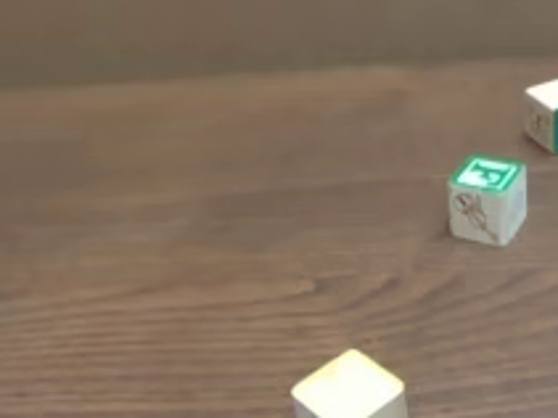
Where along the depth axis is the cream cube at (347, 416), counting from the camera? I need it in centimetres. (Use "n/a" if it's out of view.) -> 29.3 cm.
